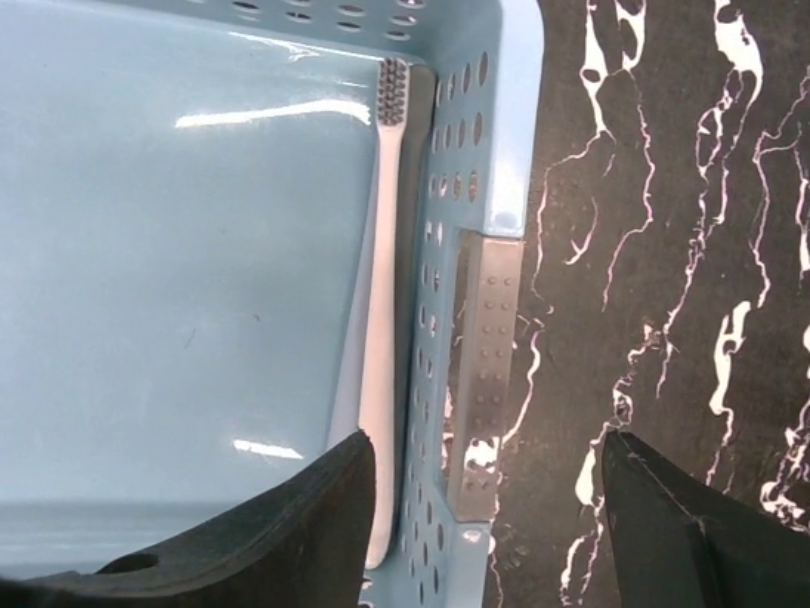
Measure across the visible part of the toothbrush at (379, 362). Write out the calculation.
Real span ≈ 18.2 cm
Opposite edges: (373, 567), (389, 60)
Span in pixels = √((389 - 373)² + (567 - 60)²) = 507 px
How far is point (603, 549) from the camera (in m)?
0.296
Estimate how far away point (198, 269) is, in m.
0.220
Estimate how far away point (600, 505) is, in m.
0.290
